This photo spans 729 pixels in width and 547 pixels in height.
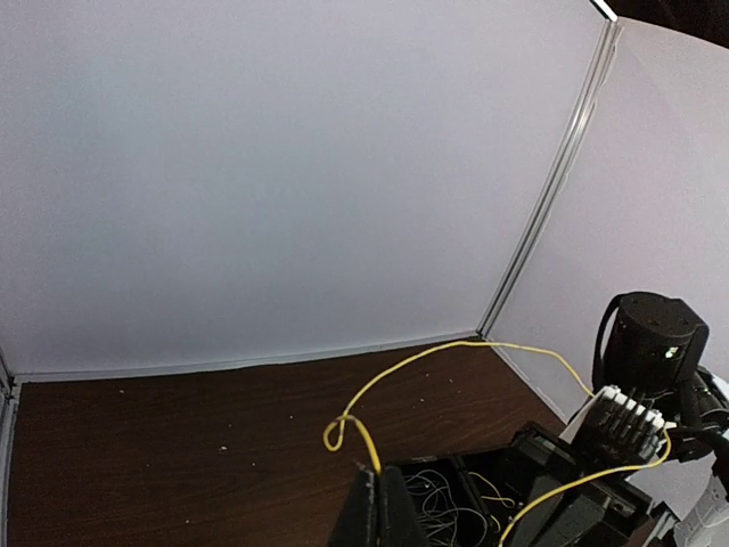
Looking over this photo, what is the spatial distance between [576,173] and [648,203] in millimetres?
210

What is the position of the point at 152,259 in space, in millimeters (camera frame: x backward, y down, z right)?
(-537, -40, -351)

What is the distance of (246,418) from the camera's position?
0.607 meters

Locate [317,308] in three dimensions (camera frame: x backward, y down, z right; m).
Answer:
(-0.759, 0.047, -0.113)

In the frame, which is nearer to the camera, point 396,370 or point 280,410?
point 280,410

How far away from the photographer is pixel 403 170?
68.0 centimetres

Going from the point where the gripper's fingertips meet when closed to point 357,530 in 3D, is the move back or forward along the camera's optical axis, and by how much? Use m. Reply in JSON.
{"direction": "back", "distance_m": 0.030}

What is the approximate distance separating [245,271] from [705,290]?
908 millimetres

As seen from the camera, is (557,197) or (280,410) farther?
(557,197)

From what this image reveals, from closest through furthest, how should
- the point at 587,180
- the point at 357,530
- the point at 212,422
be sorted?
the point at 357,530 < the point at 212,422 < the point at 587,180

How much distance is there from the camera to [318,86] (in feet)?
1.709

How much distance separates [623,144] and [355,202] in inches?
25.46

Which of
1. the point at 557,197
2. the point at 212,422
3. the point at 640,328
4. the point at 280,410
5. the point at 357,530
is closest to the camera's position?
the point at 357,530

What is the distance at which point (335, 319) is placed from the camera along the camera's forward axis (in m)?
0.801

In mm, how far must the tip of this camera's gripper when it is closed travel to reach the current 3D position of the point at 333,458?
555

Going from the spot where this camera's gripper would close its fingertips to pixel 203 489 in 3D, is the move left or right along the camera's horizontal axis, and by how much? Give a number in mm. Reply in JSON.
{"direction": "left", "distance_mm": 250}

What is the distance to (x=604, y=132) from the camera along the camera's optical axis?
2.517 feet

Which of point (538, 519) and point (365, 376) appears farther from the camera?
point (365, 376)

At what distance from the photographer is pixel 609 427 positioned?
13.3 centimetres

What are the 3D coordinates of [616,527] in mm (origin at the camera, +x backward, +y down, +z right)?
(-163, 142, 143)

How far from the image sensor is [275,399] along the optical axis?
666 mm

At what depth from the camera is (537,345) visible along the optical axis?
960 millimetres

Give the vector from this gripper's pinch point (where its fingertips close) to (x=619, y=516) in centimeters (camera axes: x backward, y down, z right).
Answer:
(-6.9, 8.1, 14.1)

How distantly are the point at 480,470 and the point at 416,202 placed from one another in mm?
522

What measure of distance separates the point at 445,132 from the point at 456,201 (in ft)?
0.526

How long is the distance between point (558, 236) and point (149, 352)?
965 millimetres

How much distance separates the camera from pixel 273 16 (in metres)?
0.428
